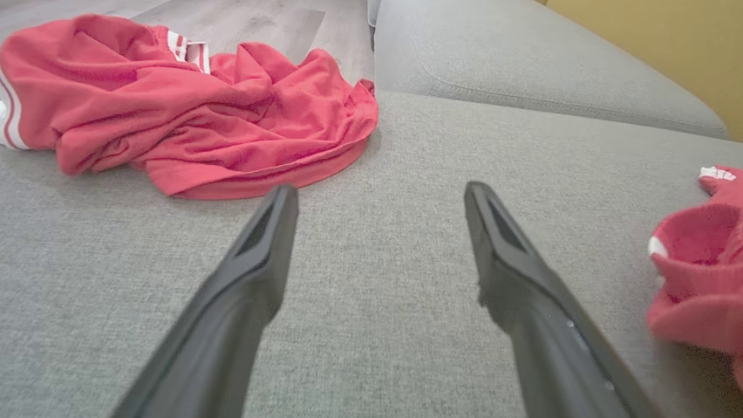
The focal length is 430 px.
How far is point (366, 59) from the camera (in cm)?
172.8
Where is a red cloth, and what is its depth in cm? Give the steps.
Position in the image: (228, 133)
Edge pixels: (0, 83), (365, 142)
Apparent size = √((365 − 0)² + (142 − 83)²) = 370 px
Real size ≈ 22.3 cm
Depth = focal length × real size / apparent size = 430 × 22.3 / 370 = 25.9 cm
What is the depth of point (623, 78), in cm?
72.1
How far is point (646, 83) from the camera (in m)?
0.734
